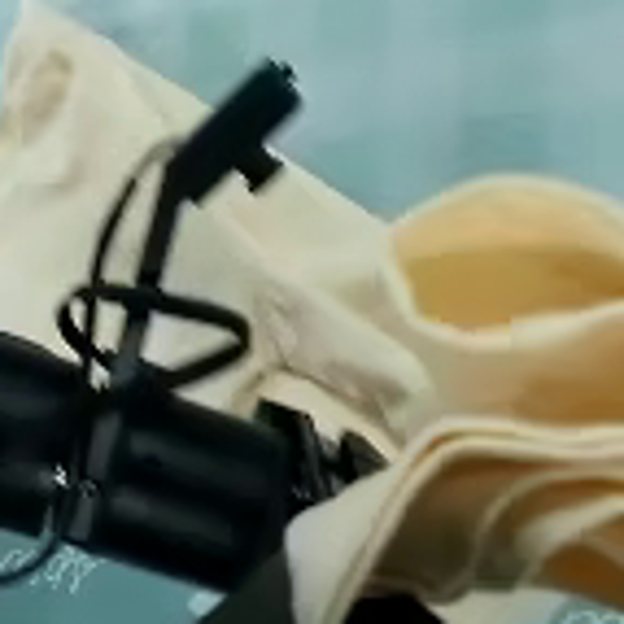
Question: Given 350 mm, is the spot at pixel 569,24 nearer the camera than that? Answer in JSON.
Answer: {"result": false}

Question: What's the length of the vector from the spot at pixel 429,133 to the spot at pixel 447,50 (millimeters)? Answer in JSON.
Answer: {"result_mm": 39}

Question: What's the camera depth reading for the spot at pixel 429,133 (millimeters)? Answer in JSON.
Answer: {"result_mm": 471}

Question: Give me the range from the camera to the spot at pixel 556,85. Answer in millimeters. Answer in JSON.
Answer: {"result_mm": 446}

Question: Give the depth of the spot at pixel 146,37 relative to the camera. Answer in millimeters. Answer in JSON.
Answer: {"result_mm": 559}

Question: the spot at pixel 447,50 further than 290 mm from cam
Answer in JSON.
Answer: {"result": true}

